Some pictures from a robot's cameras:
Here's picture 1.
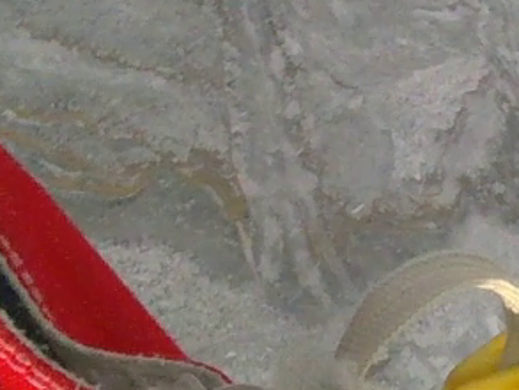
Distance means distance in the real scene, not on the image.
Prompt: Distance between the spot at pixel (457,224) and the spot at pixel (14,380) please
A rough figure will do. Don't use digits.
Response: ten inches

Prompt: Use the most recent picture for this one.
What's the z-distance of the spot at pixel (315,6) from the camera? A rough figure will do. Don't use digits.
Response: thirteen inches

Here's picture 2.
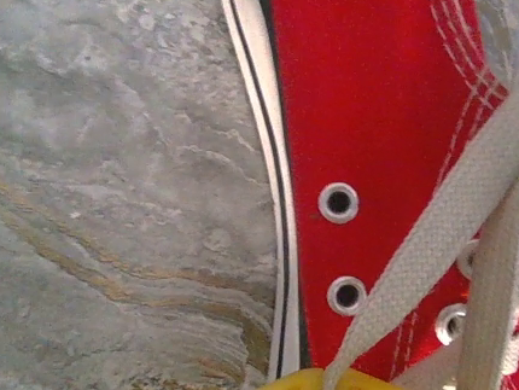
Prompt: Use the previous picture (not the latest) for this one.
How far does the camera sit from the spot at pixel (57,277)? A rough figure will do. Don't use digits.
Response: six inches

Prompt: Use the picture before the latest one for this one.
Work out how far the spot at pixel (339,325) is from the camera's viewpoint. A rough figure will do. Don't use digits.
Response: ten inches

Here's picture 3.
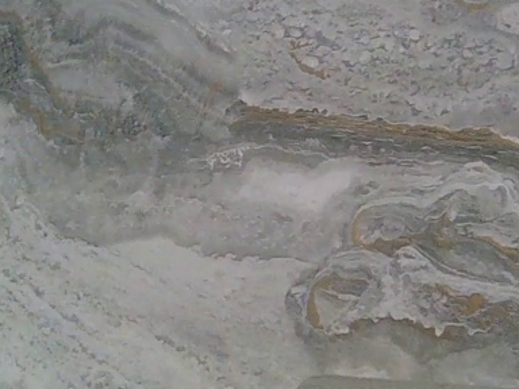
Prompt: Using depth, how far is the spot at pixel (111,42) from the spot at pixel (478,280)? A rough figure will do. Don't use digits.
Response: six inches

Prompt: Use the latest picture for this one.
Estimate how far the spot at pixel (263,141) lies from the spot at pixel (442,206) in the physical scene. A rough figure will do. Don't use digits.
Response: two inches

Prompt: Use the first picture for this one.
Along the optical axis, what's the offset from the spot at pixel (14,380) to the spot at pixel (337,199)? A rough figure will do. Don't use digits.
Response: six inches

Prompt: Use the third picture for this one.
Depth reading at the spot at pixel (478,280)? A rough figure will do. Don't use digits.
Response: six inches

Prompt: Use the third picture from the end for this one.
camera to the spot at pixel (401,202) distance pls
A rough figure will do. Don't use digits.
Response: twelve inches

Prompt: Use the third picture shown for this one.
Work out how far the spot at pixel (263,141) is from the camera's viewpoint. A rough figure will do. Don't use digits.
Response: seven inches

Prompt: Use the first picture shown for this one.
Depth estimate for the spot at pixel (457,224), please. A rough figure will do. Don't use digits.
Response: thirteen inches

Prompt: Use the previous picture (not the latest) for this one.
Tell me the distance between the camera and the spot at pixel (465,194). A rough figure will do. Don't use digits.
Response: three inches

